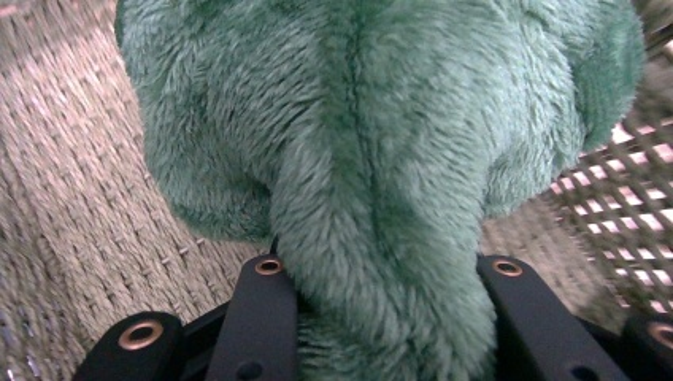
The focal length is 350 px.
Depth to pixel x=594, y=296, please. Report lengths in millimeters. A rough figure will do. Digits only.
191
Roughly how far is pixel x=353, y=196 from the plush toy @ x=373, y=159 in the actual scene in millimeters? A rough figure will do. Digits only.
9
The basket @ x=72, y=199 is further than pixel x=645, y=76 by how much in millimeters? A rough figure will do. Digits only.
70
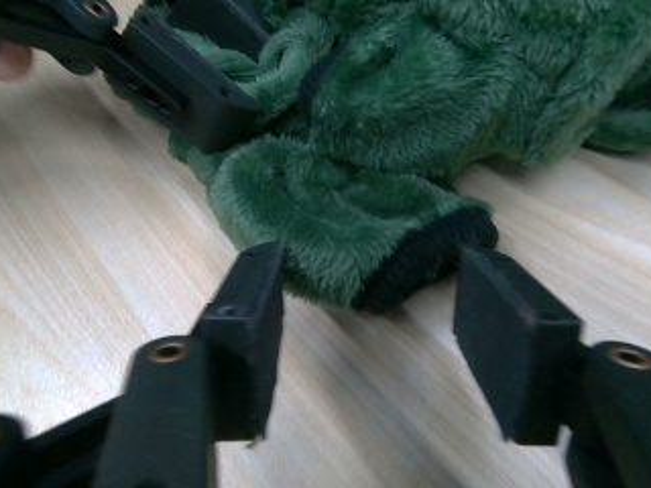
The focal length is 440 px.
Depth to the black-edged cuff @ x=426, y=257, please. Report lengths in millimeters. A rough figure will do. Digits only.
102
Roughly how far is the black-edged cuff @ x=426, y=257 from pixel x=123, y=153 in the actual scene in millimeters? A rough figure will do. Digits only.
136
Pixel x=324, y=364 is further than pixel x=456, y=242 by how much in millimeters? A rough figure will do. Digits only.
22
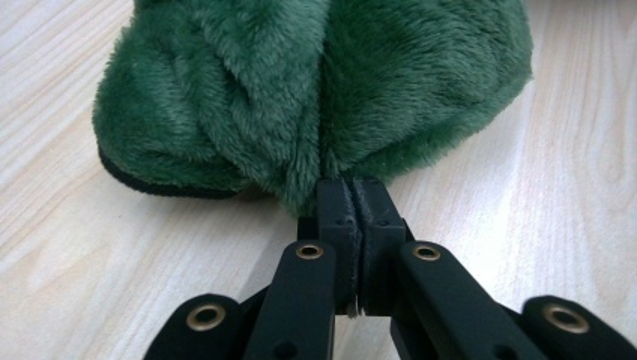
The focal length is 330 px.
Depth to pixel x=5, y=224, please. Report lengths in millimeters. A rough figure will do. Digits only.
121
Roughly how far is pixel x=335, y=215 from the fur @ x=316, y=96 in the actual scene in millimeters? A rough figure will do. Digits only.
40
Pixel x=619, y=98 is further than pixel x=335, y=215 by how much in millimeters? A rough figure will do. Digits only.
73
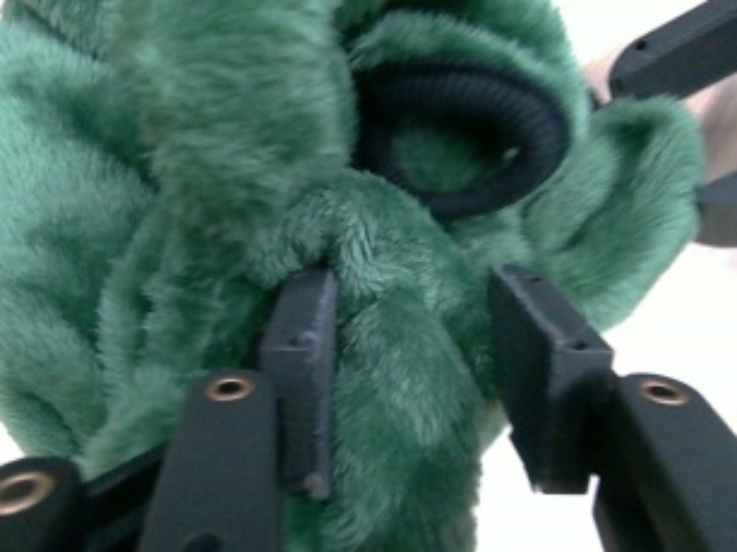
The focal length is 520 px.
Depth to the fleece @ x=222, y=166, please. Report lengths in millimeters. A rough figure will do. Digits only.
88
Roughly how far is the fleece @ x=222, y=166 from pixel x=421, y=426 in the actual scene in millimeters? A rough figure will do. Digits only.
54
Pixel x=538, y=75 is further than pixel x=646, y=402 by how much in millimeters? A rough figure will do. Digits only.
46
